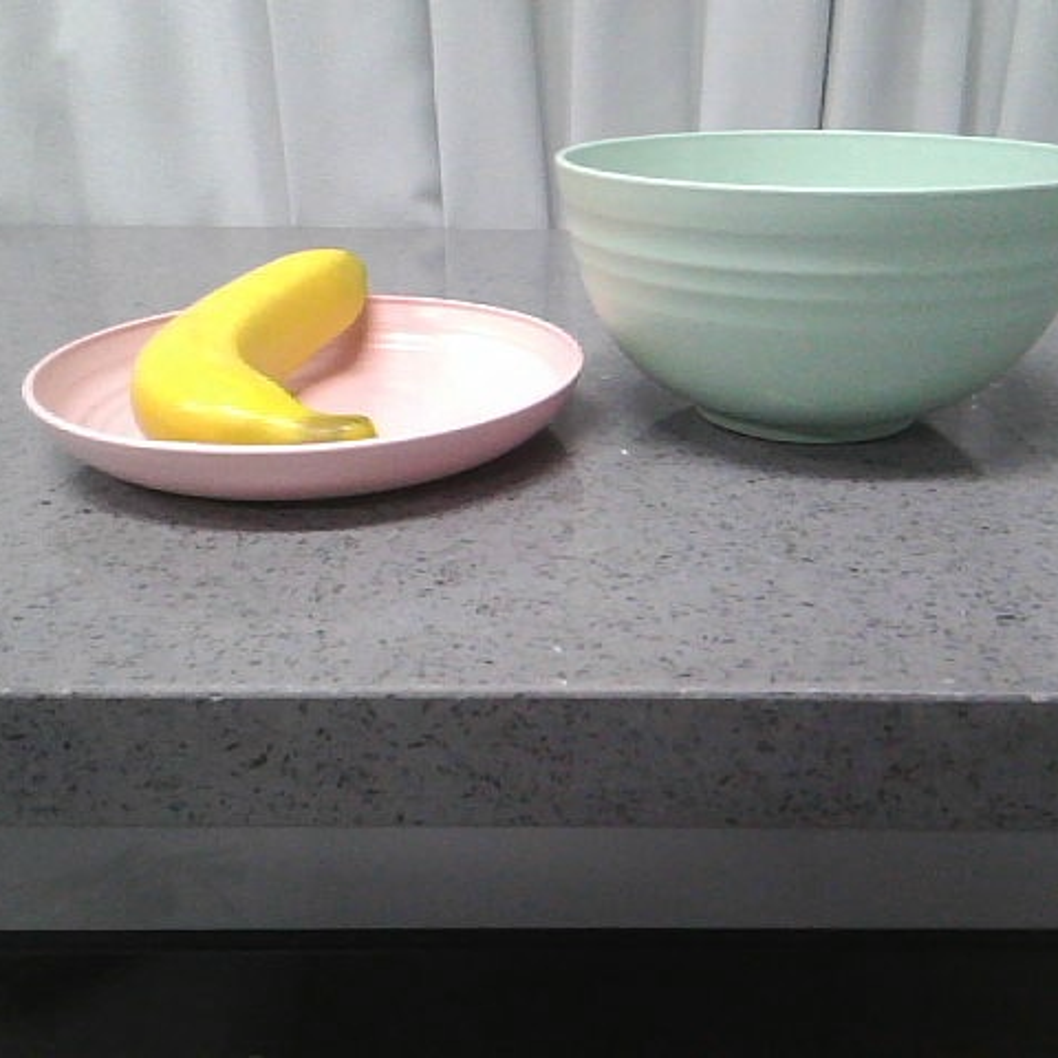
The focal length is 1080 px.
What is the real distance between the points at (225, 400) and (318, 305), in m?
0.12
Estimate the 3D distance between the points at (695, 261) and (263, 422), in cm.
14.0
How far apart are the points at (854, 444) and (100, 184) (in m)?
0.69
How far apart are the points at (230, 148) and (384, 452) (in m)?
0.62
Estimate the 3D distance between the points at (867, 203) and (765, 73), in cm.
53.5
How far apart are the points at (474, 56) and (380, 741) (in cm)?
65.4
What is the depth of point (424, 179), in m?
0.83
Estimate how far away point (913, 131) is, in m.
0.82
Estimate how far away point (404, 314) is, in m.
0.49
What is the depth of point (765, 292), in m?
0.33
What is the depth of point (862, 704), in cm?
25.2
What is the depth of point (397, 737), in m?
0.26
